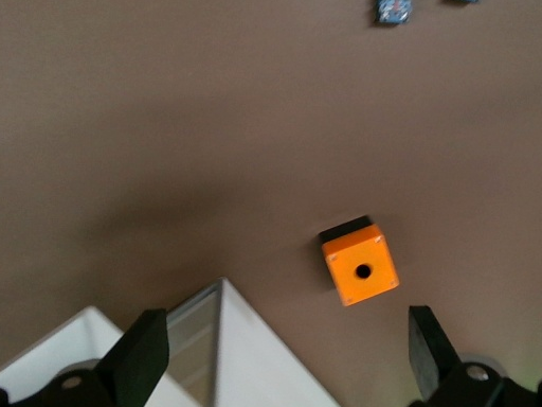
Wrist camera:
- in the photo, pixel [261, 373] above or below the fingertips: below
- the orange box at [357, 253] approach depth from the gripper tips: 32.5 centimeters
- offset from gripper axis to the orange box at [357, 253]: 6.4 centimeters to the right / 8.6 centimeters down
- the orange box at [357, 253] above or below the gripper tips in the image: above
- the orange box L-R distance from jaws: 6.4 centimeters to the right
